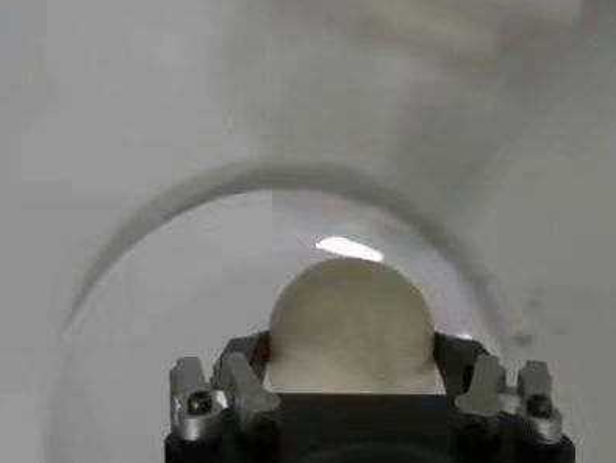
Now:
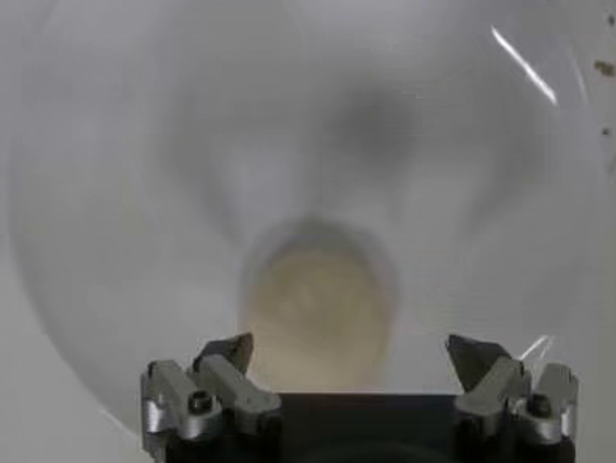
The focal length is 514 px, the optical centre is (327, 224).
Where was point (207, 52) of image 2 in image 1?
[218, 299]
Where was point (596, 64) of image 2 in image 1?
[515, 337]
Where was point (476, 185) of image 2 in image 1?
hidden
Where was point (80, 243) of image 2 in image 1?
[94, 434]
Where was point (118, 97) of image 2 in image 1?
[144, 327]
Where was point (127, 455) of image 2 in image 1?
out of view
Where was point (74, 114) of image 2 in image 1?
[109, 338]
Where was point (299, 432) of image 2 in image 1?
on the gripper
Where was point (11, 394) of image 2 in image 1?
out of view
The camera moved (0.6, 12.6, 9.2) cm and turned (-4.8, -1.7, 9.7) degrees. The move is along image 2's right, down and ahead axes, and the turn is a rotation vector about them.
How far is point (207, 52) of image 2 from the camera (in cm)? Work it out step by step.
In image 1: (218, 299)
Lens distortion: small
Without the rotation = (218, 299) rotated by (4.8, 1.7, -9.7) degrees = (245, 271)
Parallax in y = 271 − 52 = 219 px
Pixels from centre = 271 − 224 = 47 px
Depth = (focal length × move down − pixels from centre × move ahead) / parallax = (514 × 12.6 − 47 × 9.2) / 219 = (6476.4 − 432.4) / 219 = 6044 / 219 = 27.6 cm
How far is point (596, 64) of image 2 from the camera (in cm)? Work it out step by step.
In image 1: (515, 337)
Lens distortion: small
Without the rotation = (515, 337) rotated by (4.8, 1.7, -9.7) degrees = (543, 259)
Parallax in y = 259 − 64 = 195 px
Pixels from centre = 259 − 224 = 35 px
Depth = (focal length × move down − pixels from centre × move ahead) / parallax = (514 × 12.6 − 35 × 9.2) / 195 = (6476.4 − 322) / 195 = 6154.4 / 195 = 31.6 cm
